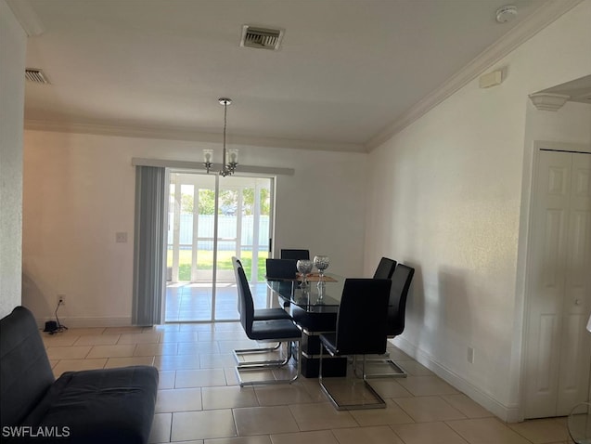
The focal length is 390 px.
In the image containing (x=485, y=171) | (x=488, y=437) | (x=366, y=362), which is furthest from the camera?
(x=366, y=362)

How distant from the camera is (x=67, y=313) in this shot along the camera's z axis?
4624 millimetres

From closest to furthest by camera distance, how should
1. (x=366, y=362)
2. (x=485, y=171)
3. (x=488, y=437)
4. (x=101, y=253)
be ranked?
(x=488, y=437) → (x=485, y=171) → (x=366, y=362) → (x=101, y=253)

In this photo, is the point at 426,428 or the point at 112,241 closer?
the point at 426,428

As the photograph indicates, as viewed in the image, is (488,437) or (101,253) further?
(101,253)

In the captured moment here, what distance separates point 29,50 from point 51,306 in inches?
116

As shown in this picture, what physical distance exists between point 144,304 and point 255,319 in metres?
1.91

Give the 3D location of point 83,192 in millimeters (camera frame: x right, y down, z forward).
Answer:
(-2514, -347, 4636)

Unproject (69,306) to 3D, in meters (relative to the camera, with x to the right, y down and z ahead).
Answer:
(-2.69, 1.00, 4.63)

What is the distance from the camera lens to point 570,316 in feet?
9.10

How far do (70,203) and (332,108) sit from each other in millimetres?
3251

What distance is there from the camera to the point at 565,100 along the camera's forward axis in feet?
8.55

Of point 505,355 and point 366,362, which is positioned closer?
point 505,355

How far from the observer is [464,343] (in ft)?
10.5

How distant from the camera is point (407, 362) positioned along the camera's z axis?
3.89 meters

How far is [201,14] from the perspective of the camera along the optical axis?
94.3 inches

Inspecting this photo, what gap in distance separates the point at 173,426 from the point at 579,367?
288cm

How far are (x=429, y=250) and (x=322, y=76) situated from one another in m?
1.91

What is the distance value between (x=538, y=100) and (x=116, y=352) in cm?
418

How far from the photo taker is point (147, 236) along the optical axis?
4776 mm

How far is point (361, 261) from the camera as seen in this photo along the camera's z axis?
545 cm

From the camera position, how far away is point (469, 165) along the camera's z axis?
3.21 m

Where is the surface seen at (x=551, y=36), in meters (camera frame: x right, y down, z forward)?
(1.60, -1.16, 2.44)
